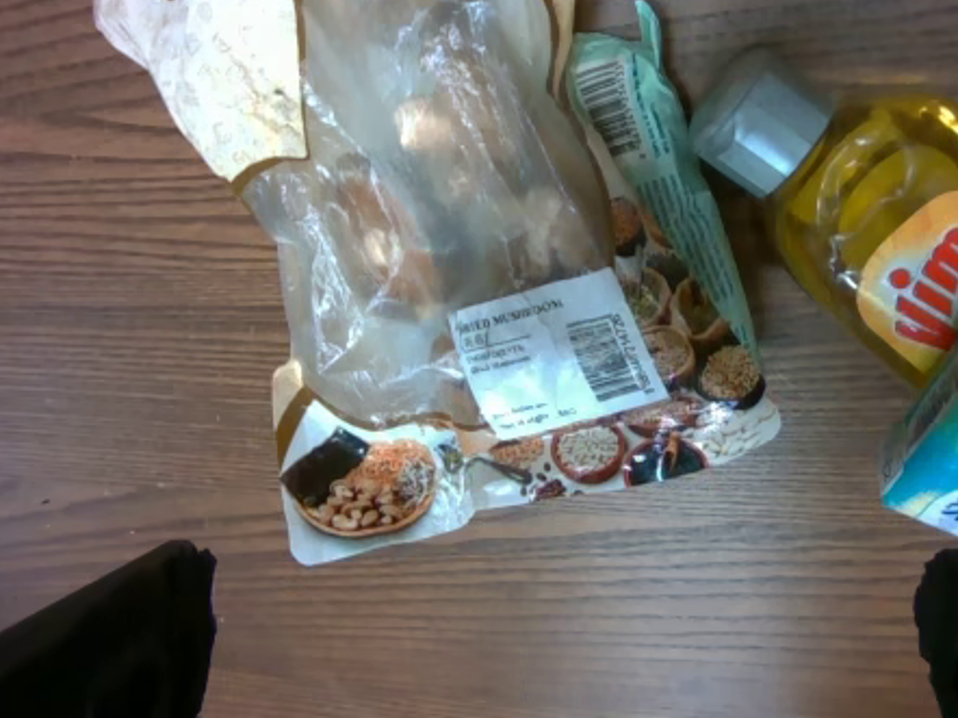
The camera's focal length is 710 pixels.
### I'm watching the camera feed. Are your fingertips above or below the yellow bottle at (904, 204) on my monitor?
below

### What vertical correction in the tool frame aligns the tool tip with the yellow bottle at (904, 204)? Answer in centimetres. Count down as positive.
-3

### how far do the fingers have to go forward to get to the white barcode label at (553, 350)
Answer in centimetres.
9

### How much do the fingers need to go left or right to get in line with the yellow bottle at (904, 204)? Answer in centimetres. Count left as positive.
-7

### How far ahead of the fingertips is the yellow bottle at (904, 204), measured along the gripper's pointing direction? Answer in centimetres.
9

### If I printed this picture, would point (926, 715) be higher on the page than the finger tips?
no

